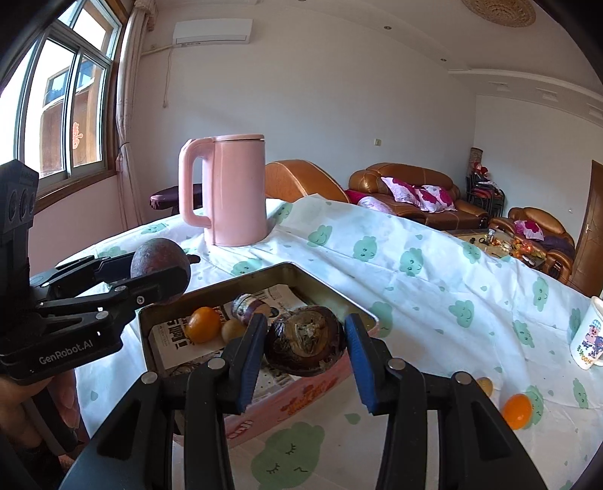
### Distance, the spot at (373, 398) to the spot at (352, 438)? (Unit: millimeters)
120 mm

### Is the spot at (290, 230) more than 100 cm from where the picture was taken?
no

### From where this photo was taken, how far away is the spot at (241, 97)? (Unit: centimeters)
183.4 cm

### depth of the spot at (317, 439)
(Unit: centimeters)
13.8 cm

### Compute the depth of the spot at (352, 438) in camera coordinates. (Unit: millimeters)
138 mm

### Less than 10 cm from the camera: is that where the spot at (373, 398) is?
yes

